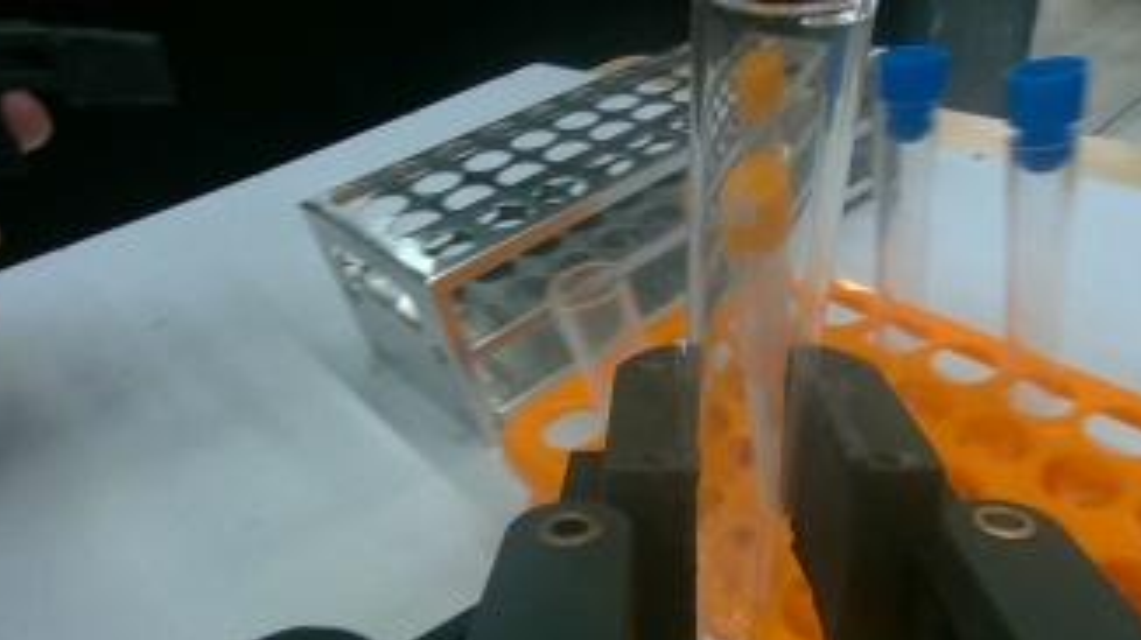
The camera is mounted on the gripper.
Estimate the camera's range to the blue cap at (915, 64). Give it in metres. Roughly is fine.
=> 0.18 metres
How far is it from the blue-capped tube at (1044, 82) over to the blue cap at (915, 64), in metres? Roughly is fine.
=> 0.04 metres
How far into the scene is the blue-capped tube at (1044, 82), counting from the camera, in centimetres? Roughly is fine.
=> 15 centimetres
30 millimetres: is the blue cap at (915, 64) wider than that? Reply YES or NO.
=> NO
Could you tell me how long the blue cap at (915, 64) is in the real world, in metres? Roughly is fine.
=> 0.02 metres
